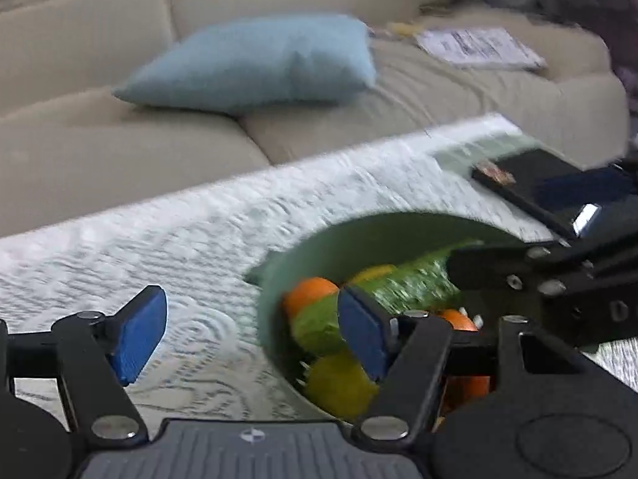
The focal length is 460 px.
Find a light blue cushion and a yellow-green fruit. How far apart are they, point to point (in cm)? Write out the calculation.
Light blue cushion: at (236, 67), depth ≈ 75.5 cm
Yellow-green fruit: at (339, 386), depth ≈ 23.5 cm
Gap across the image ≈ 31.8 cm
Depth gap = 75.5 − 23.5 = 52.0 cm
Straight-line distance = √(gap across the image² + depth gap²) = √(31.8² + 52.0²) = 61.0 cm
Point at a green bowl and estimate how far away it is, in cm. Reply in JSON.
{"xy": [390, 239], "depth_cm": 33.1}
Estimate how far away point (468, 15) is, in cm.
125.4
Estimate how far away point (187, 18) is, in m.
1.211
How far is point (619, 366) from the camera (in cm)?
24.6
